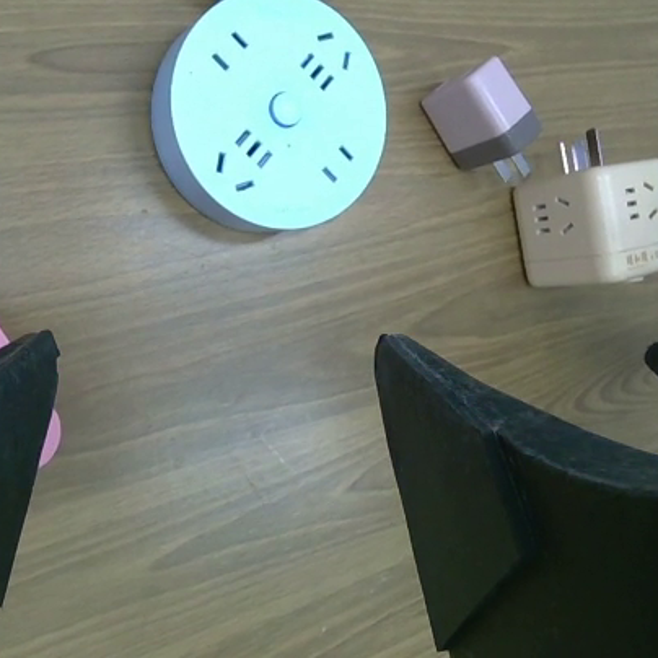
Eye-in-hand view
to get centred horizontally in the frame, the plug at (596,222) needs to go left.
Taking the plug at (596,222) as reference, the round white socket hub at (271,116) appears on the left side in the photo.
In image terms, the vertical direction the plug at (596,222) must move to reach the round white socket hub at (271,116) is up.
